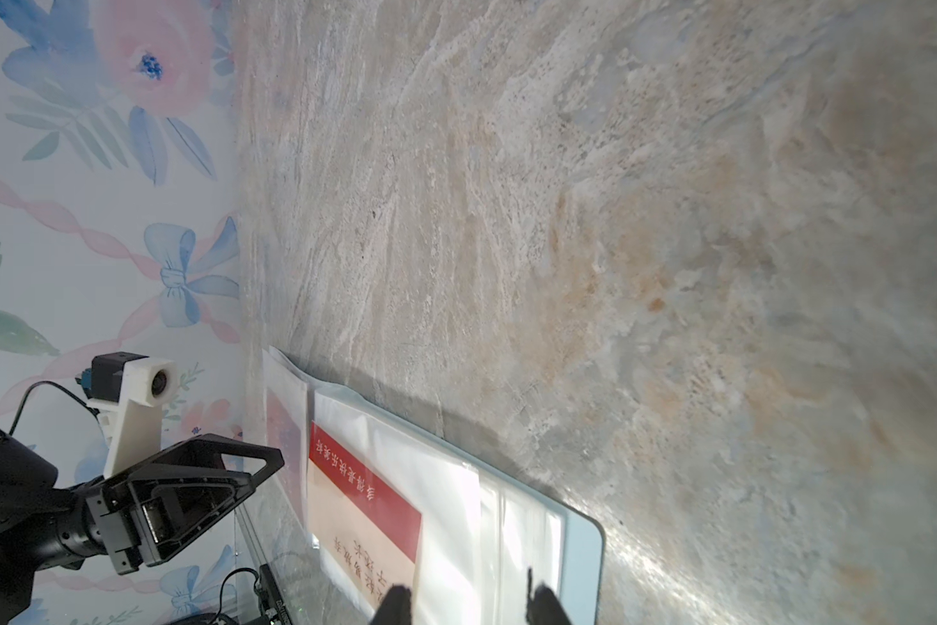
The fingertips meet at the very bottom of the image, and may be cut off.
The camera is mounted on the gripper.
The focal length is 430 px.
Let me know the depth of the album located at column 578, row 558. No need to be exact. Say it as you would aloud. Eighteen centimetres
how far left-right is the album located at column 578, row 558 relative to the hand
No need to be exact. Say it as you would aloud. Four centimetres to the right
